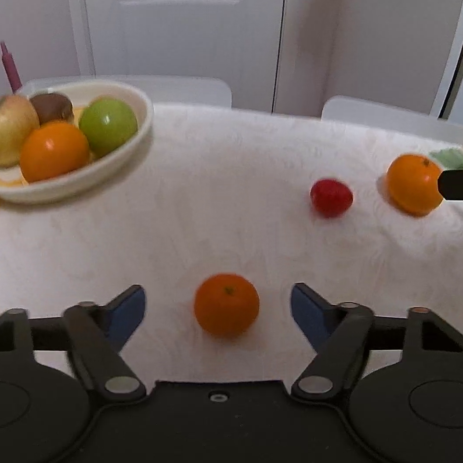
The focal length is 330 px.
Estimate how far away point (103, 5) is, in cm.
102.4
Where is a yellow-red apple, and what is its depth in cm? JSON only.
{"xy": [4, 129], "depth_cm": 24.6}
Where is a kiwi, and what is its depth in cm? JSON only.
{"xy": [52, 107], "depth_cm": 30.9}
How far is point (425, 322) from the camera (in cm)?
7.8
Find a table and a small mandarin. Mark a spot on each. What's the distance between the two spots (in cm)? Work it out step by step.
Table: pixel (224, 228), depth ≈ 24.5 cm
Small mandarin: pixel (226, 304), depth ≈ 16.8 cm
Difference in the image plane ≈ 3.7 cm
Depth difference = 24.5 - 16.8 = 7.7 cm
Total distance = √(difference in the image plane² + depth difference²) = √(3.7² + 7.7²) = 8.5 cm
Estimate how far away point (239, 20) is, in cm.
103.1
